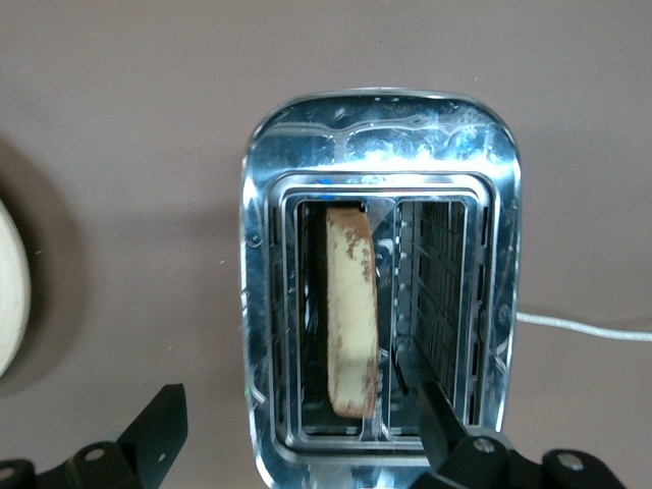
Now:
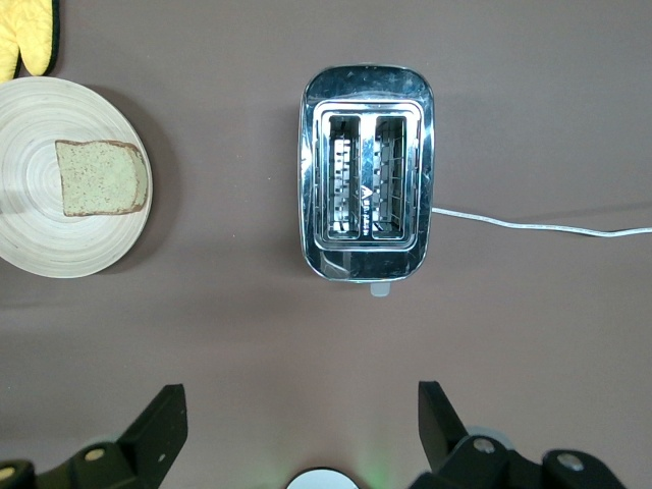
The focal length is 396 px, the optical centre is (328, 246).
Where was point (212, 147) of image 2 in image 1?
[133, 214]
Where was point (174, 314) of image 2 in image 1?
hidden
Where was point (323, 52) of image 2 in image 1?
[305, 63]
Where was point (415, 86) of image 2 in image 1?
[482, 138]
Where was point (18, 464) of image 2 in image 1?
on the gripper
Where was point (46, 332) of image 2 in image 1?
out of view
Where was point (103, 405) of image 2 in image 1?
out of view
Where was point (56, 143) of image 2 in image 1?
out of view
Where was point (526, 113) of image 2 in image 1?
[639, 157]
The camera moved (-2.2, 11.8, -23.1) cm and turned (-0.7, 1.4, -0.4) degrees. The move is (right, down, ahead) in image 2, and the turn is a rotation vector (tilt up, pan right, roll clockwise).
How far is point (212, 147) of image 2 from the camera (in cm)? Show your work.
Match in image 1: (133, 214)
Lens distortion: small
With the camera's turn undone = (133, 214) rotated by (0.7, -1.4, 0.4) degrees = (121, 207)
Shift in x = 121 - 212 = -91 px
Pixels from centre = 121 - 328 = -207 px
Depth = (focal length × move right - pixels from centre × move ahead) / shift = (396 × (-2.2) - (-207) × (-23.1)) / (-91) = (-871.2 - 4781.7) / (-91) = -5652.9 / (-91) = 62.1 cm
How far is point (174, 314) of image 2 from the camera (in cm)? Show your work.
Match in image 1: hidden, so can't triangulate
Depth ≈ 66.4 cm
